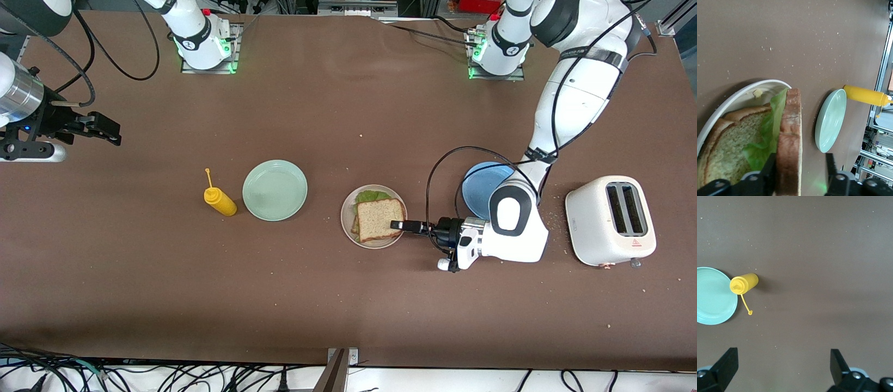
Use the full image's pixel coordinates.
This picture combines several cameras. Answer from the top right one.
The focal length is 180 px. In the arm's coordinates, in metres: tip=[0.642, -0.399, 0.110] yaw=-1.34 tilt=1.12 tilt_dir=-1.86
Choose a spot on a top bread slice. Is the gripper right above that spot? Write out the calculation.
Top bread slice: pixel (789, 148)
Going straight down, the gripper lands at: (731, 129)
Gap right in the image ≈ -0.012 m (as if seen from straight overhead; perspective puts the point's pixel right of the landing spot)
Gap up in the image ≈ 0.032 m (as if seen from straight overhead; perspective puts the point's pixel below the landing spot)
Image right, in the arm's axes = (cos(yaw), sin(yaw)) = (cos(-1.34), sin(-1.34)) = (0.229, -0.973)
Image up, in the arm's axes = (-sin(yaw), cos(yaw)) = (0.973, 0.229)
Move = gap right × image right + gap up × image up = -0.012 × (0.229, -0.973) + 0.032 × (0.973, 0.229) = (0.028, 0.019) m
New position = tip + move = (0.642, -0.399) + (0.028, 0.019) = (0.670, -0.380) m
Distance to move = √(0.028² + 0.019²) = 0.034 m
Lined up (within 0.02 m)? 0.034 ≥ 0.02, so no
